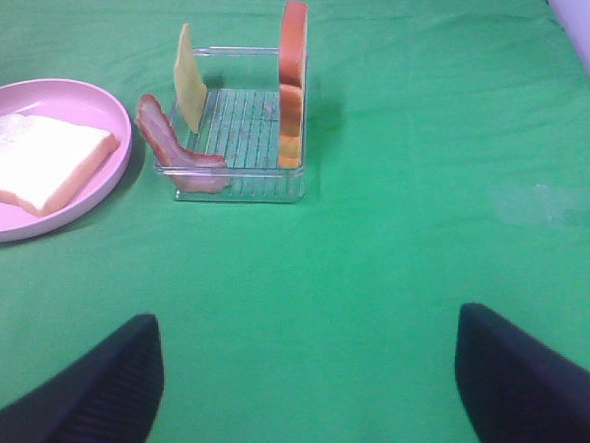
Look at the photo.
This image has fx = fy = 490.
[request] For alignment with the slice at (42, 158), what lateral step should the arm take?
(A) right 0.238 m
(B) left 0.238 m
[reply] (B) left 0.238 m
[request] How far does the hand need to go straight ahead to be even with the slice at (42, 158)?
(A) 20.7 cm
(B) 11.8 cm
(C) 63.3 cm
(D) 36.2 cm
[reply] (D) 36.2 cm
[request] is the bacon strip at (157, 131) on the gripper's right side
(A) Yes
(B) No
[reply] (B) No
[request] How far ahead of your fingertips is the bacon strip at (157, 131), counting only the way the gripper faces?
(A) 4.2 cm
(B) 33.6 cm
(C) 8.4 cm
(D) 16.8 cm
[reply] (B) 33.6 cm
